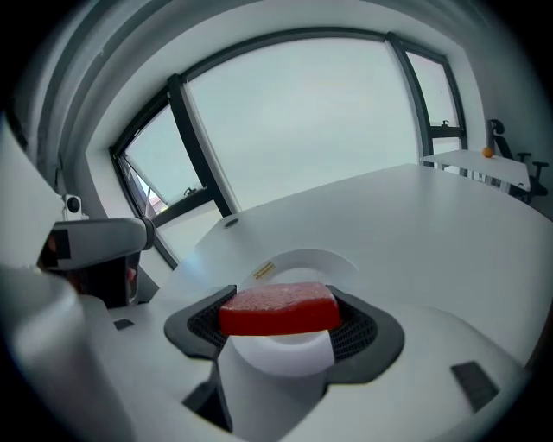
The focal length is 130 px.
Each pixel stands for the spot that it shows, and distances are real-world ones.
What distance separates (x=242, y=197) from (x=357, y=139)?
85.0 cm

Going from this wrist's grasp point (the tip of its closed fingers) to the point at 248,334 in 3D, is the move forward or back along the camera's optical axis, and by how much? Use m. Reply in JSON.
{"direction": "back", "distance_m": 0.051}

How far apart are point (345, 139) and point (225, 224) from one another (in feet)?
2.727

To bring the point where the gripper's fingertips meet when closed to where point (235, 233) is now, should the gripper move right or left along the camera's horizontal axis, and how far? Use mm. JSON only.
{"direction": "left", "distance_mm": 106}

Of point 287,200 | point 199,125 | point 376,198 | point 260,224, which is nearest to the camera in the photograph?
point 376,198

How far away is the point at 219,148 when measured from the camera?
719 mm

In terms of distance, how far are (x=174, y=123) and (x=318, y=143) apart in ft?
3.269

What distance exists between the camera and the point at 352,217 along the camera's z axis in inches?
8.49

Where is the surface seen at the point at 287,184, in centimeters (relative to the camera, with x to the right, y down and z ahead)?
(5.8, -22.7, 82.1)

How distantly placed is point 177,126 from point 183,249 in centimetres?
102.1

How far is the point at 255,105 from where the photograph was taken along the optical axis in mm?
616

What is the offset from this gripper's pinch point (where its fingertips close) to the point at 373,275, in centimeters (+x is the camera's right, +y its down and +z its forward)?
(10.4, 0.4, 0.2)

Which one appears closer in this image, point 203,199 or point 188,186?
point 203,199

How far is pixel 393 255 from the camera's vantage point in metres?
0.117

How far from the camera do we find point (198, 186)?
3.161 feet

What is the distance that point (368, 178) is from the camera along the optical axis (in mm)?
382

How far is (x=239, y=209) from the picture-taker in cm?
88.1

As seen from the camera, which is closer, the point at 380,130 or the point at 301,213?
the point at 301,213

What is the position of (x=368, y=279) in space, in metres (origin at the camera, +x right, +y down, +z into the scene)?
(0.090, 0.060, 0.108)

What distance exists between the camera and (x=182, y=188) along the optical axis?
0.983 metres

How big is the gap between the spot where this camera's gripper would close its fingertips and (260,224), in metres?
0.228

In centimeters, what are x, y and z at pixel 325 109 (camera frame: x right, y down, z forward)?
(28.1, -65.9, 61.5)

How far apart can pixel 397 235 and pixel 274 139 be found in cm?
77.6

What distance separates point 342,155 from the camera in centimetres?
73.0

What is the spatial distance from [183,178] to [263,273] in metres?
1.151

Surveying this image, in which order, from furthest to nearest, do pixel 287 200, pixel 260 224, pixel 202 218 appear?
pixel 202 218, pixel 287 200, pixel 260 224

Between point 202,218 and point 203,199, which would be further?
point 202,218
